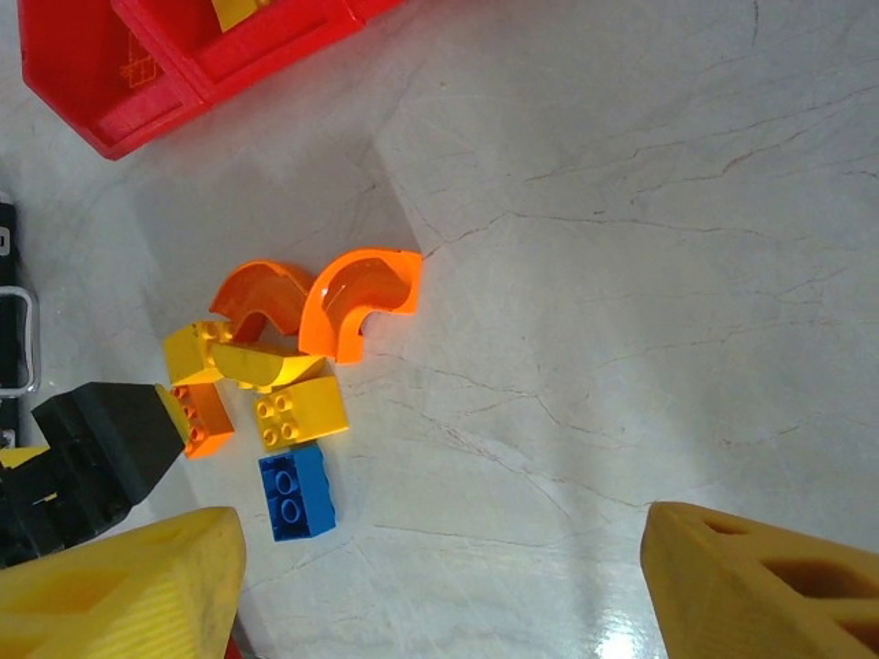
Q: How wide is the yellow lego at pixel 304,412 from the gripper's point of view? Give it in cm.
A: In reality, the yellow lego at pixel 304,412 is 3.2cm wide.
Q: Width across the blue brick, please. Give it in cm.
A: The span of the blue brick from edge to edge is 3.8cm.
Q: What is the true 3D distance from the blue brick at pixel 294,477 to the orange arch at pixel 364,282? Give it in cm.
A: The distance of the blue brick at pixel 294,477 from the orange arch at pixel 364,282 is about 11.6cm.
